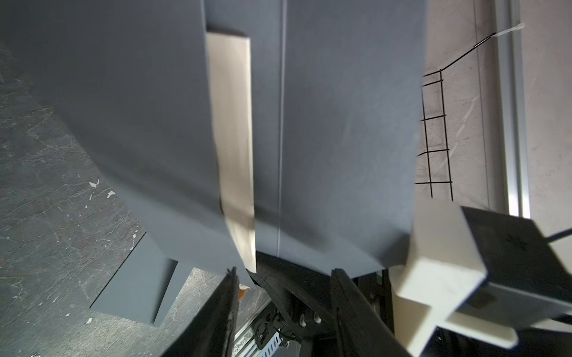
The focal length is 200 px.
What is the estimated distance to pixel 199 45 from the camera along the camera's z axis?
52 millimetres

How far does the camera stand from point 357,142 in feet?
0.192

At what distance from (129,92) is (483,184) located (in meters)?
0.642

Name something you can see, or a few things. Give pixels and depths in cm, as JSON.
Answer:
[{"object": "cream letter paper", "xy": [231, 123], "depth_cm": 6.6}, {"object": "grey paper envelope", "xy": [340, 123], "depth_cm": 5.7}]

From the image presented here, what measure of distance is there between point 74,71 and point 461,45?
24.12 inches

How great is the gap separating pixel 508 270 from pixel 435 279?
0.064ft

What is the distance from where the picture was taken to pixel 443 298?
7.4cm

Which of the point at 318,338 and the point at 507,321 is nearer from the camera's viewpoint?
the point at 507,321

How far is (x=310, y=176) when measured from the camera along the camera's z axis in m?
0.073

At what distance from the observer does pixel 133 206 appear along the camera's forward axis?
12.8cm

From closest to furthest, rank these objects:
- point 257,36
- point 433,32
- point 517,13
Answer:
point 257,36, point 517,13, point 433,32

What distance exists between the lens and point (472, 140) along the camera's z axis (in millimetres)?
452

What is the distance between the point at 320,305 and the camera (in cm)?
11.2

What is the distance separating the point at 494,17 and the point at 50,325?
84.0cm

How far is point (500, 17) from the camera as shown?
36.4 cm

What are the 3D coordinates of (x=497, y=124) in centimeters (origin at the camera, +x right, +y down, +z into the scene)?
(44.7, -9.0, 41.9)

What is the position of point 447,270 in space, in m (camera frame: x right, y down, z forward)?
(0.053, 0.031, 0.066)

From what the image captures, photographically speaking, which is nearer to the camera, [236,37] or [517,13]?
[236,37]
